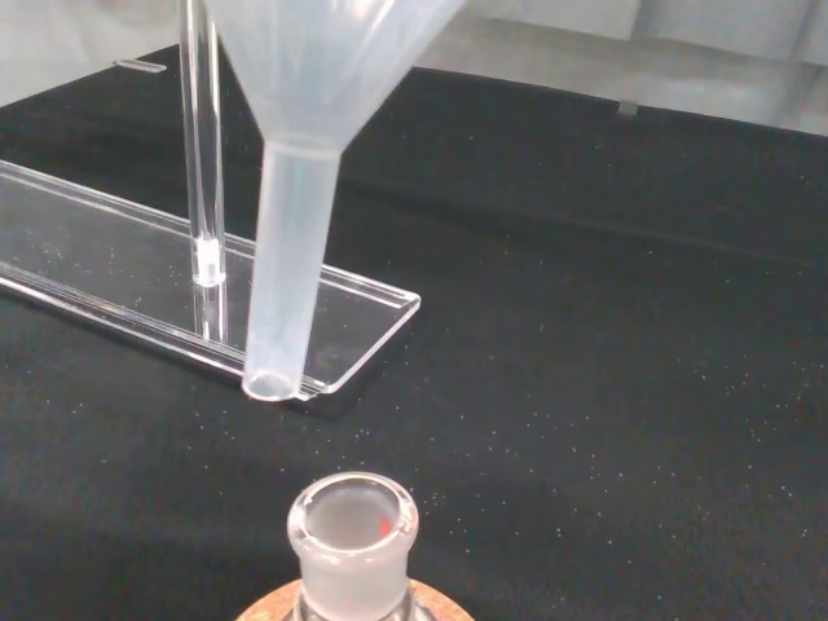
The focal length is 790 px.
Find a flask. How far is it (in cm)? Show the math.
Position in the image: (352, 531)
Endpoints: (296, 555), (413, 543)
Span in pixels = √((413 − 296)² + (555 − 543)²) = 118 px
Actual span ≈ 2.5 cm
Distance = focal length × actual span / span in pixels = 790 × 2.5 / 118 = 16.7 cm
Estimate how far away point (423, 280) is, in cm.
44.8
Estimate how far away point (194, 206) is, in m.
0.386
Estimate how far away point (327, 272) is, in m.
0.435
